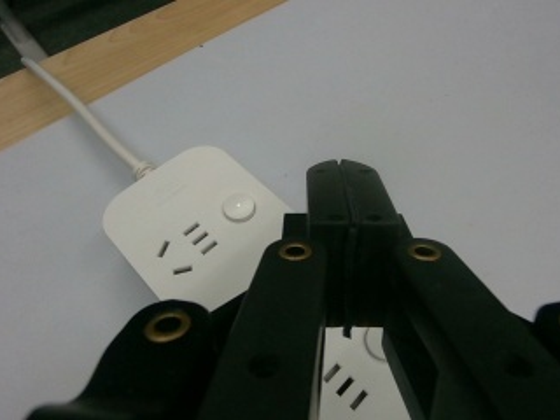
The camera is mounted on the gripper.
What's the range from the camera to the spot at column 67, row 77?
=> about 12.1 inches
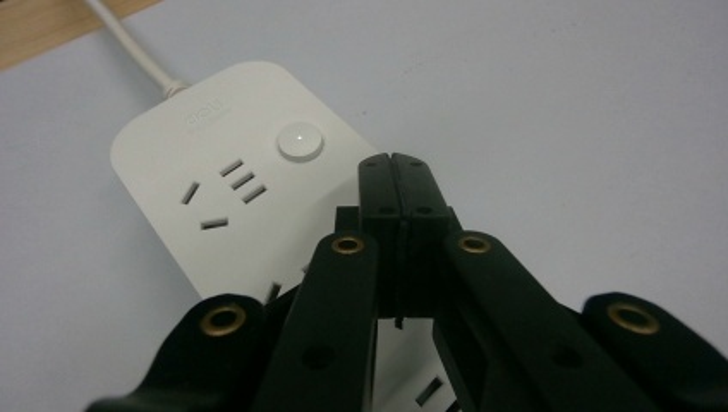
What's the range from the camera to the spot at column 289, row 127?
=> about 4.8 inches
